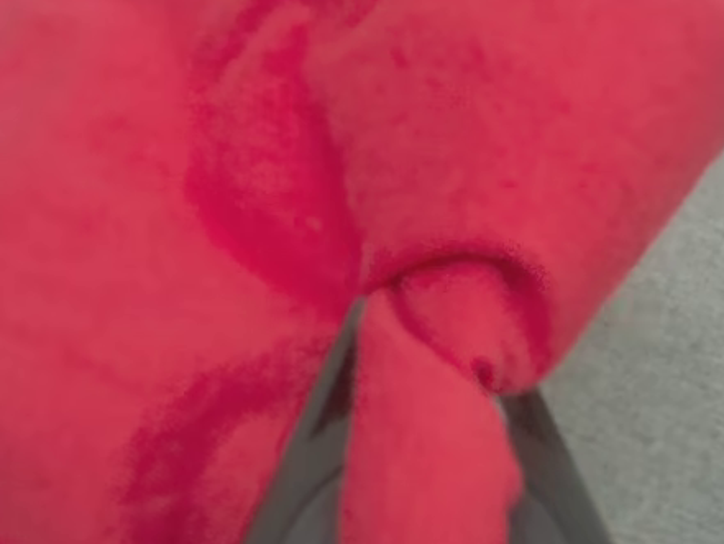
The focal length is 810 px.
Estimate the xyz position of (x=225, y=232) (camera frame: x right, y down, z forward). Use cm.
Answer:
(-2.3, -0.7, 13.9)

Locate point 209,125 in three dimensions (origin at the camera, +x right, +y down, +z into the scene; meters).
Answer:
(-0.026, -0.025, 0.141)

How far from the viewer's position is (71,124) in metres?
0.150

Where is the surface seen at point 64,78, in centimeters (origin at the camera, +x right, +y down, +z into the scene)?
(-5.6, -3.7, 15.7)

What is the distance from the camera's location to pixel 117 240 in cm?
13.9

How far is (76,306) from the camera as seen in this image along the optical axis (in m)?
0.132

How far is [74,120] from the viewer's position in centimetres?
15.1

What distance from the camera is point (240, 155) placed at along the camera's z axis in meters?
0.135

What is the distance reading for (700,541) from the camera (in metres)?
0.137

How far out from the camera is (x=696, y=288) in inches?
7.01

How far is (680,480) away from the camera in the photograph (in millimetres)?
145

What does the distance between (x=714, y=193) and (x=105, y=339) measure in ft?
0.500

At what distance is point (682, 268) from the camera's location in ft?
0.598
